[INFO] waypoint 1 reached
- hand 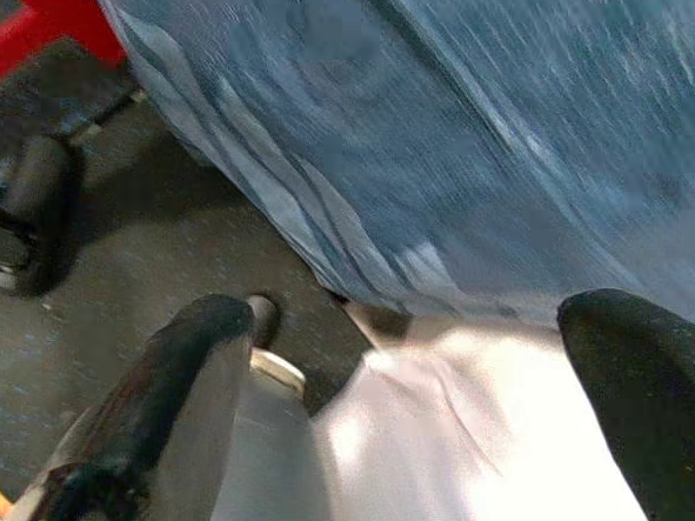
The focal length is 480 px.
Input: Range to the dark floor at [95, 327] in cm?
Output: 60.6 centimeters
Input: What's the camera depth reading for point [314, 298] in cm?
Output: 64.6 centimeters
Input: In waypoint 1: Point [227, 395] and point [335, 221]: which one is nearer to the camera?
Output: point [227, 395]
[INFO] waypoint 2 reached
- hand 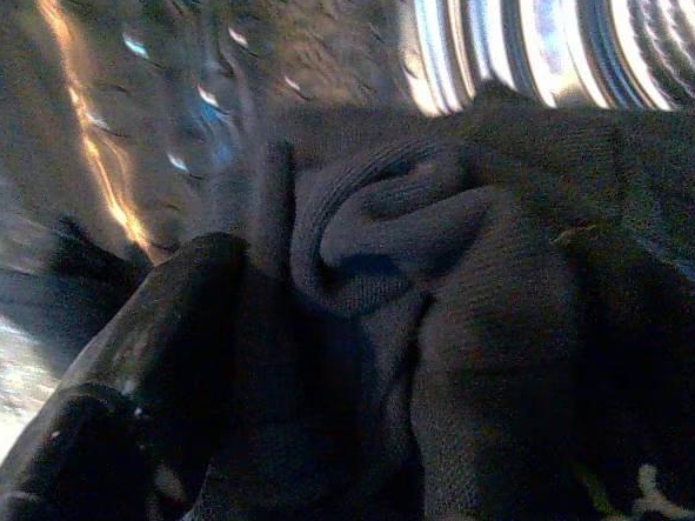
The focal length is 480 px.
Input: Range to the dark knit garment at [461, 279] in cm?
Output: 7.4 centimeters
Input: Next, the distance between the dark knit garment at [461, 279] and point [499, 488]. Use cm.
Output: 3.0 centimeters
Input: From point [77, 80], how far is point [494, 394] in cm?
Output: 24.2 centimeters
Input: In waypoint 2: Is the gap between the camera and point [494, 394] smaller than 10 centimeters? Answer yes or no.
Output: yes
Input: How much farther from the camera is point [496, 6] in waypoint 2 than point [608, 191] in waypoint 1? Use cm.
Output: 25.6 centimeters
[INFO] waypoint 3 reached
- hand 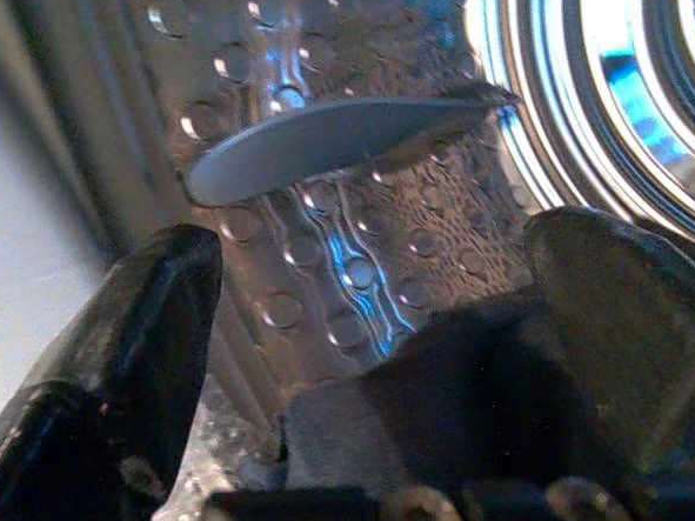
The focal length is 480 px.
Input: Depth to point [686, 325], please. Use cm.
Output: 6.2 centimeters
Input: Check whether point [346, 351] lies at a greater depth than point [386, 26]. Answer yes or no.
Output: no
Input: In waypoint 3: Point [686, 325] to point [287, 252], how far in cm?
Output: 24.2 centimeters
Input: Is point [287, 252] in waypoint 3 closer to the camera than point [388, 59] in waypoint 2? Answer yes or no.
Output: yes
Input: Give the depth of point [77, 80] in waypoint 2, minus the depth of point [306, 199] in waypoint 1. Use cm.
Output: -8.2 centimeters
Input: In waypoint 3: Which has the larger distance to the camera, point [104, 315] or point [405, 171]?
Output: point [405, 171]
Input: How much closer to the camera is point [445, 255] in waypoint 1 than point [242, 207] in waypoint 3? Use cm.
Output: 5.4 centimeters
